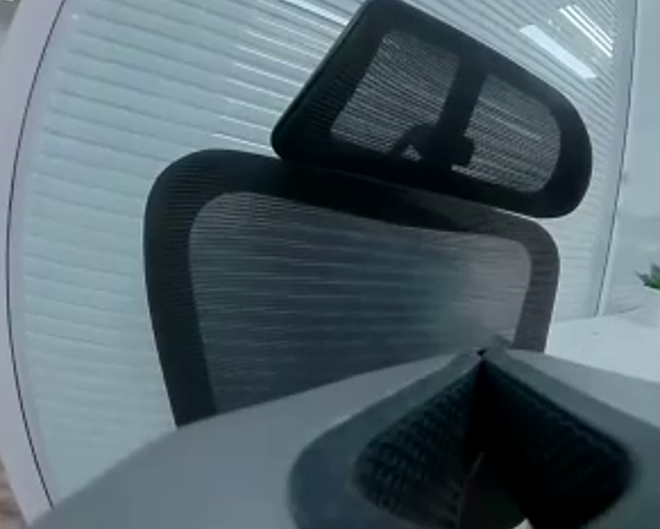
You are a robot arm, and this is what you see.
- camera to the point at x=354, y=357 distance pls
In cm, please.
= 40.5
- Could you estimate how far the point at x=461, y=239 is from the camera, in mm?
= 428
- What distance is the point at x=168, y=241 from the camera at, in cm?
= 31.8
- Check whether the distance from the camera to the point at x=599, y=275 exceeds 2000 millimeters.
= No
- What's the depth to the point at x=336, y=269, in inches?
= 15.2
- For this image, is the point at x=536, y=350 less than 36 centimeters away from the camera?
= No
